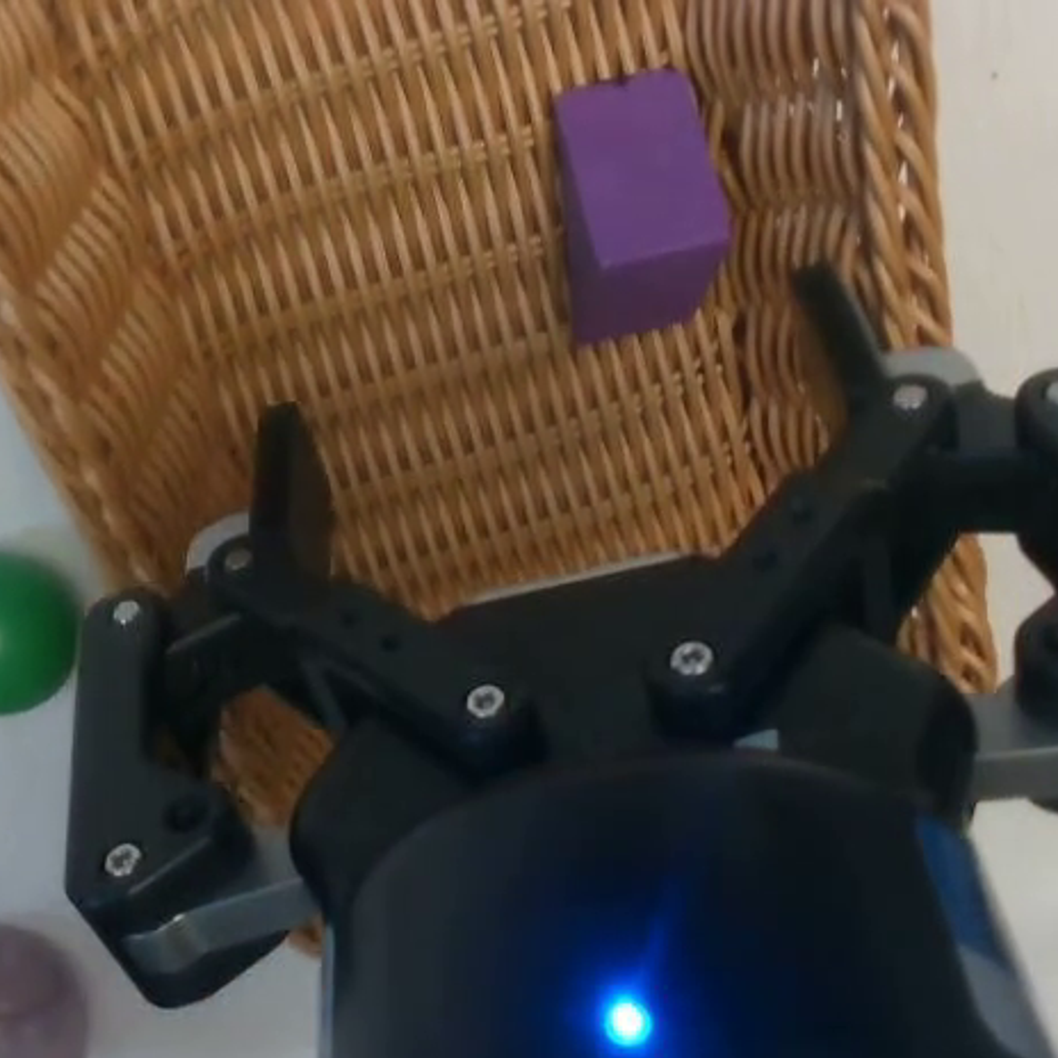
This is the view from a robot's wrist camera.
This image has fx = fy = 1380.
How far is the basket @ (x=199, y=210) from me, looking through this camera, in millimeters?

322 mm

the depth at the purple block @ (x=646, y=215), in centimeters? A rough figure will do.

30 cm

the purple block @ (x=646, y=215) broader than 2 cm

Yes

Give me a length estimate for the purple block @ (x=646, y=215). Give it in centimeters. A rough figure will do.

6 cm

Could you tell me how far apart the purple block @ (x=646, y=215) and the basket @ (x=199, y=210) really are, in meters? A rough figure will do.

0.10 m

